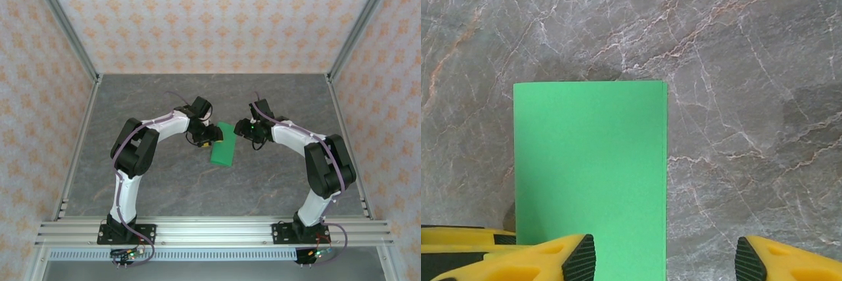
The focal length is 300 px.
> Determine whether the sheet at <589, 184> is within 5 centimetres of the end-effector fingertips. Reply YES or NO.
NO.
